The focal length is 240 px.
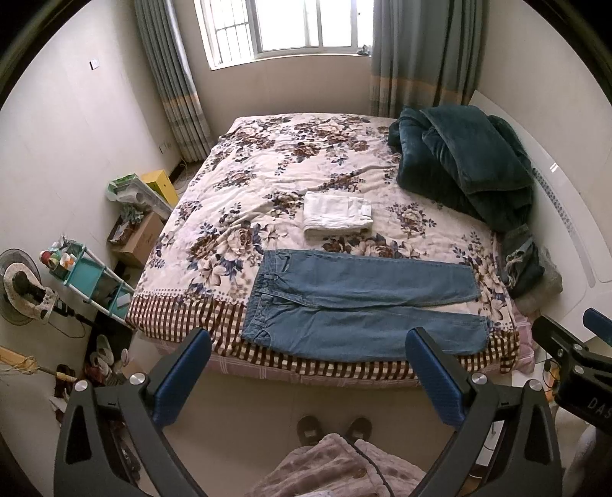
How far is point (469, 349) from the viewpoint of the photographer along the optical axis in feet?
2.027

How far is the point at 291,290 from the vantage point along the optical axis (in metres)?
0.790

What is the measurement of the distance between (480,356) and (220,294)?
38.11 inches

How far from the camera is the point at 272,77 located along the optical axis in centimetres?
154.5

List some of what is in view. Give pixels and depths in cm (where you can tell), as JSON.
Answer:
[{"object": "folded white garment", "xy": [337, 214], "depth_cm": 95.1}, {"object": "teal rack", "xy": [92, 279]}, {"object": "dark teal blanket", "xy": [463, 156], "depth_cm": 81.6}, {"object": "floral bed", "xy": [268, 160], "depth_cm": 125.2}]

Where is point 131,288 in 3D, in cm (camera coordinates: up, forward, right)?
(-18.9, 119.4, -113.3)

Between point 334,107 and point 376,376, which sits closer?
point 376,376

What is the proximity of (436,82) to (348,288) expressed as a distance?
1.764m

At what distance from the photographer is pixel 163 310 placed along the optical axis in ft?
2.579

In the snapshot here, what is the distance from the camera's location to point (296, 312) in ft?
2.465

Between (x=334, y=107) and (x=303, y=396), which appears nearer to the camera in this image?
(x=303, y=396)

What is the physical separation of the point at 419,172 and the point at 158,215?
1838 mm

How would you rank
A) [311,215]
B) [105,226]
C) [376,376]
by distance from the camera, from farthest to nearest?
[105,226], [311,215], [376,376]

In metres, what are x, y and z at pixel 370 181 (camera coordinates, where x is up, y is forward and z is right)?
(0.391, 1.102, 0.319)

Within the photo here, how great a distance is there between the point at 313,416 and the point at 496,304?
0.943 meters

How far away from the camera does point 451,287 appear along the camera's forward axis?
763 millimetres

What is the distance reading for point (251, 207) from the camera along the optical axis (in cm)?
104.1

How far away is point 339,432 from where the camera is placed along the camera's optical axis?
87.2cm
